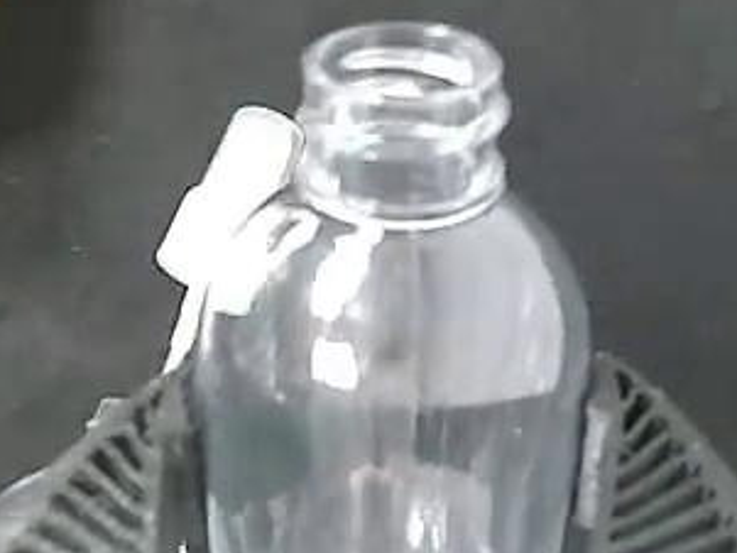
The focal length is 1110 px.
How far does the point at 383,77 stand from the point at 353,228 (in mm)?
14

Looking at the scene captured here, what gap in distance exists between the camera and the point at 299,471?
10.8cm

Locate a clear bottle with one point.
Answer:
[388, 466]

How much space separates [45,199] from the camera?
26.1 centimetres

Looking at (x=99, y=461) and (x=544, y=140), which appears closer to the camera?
(x=99, y=461)

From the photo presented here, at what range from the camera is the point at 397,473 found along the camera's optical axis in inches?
4.15

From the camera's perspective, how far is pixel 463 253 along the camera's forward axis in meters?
0.103

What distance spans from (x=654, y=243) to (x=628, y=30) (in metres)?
0.055

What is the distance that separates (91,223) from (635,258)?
0.409 ft

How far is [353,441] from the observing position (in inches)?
4.12

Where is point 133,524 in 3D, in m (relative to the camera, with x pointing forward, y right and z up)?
(0.104, -0.021, -0.023)

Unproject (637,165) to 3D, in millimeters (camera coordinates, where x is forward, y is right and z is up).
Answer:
(256, 63, 26)

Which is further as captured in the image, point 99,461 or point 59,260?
point 59,260

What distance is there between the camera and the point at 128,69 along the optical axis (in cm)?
27.0

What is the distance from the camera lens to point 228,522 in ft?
0.382

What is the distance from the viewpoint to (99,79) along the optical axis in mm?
269

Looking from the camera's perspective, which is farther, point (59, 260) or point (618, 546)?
point (59, 260)

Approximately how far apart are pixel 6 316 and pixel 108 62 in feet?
0.216
